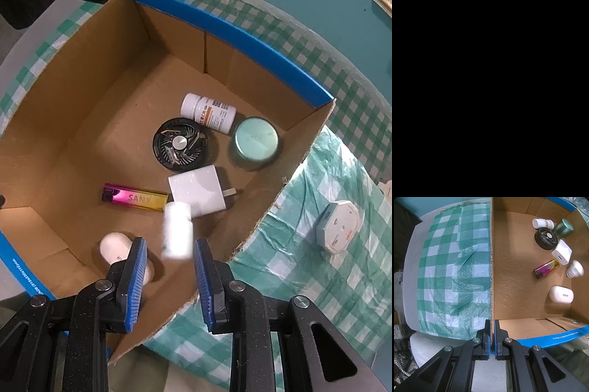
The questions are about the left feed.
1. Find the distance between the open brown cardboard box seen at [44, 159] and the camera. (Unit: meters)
0.228 meters, roughly.
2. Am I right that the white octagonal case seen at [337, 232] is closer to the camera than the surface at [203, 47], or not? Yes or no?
No.
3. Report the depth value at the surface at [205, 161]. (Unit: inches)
9.1 inches.
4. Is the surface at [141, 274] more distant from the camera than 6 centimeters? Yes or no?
Yes.
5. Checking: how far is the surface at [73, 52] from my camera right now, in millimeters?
Close to 156 millimeters.
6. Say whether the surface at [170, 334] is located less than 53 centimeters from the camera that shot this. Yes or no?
Yes.
